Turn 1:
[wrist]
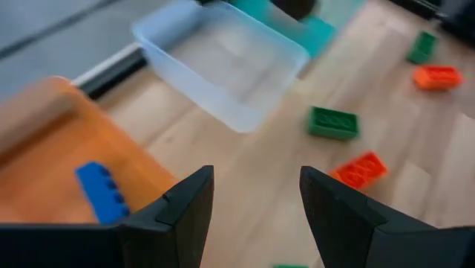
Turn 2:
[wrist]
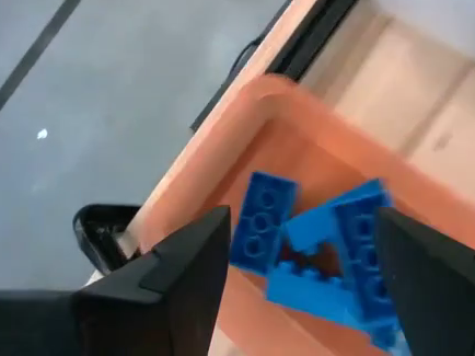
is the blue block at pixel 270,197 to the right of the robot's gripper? No.
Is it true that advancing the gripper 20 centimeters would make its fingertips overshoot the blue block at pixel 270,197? Yes.
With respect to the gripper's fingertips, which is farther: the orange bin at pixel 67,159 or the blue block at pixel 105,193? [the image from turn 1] The orange bin.
